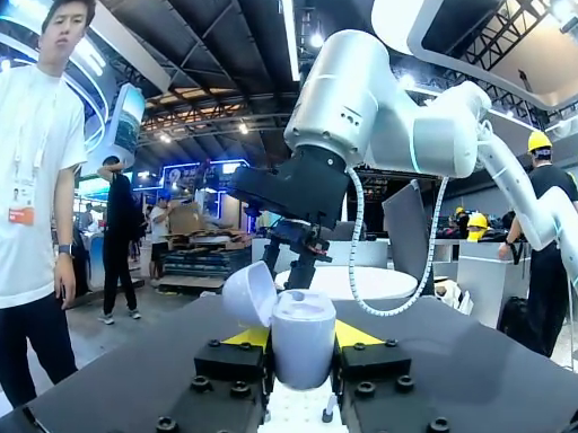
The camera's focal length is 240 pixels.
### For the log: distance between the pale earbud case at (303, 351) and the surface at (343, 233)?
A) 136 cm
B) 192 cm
A

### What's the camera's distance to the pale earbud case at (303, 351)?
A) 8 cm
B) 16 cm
A

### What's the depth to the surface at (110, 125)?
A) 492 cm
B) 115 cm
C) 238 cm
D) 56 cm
C

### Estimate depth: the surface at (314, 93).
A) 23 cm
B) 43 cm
A

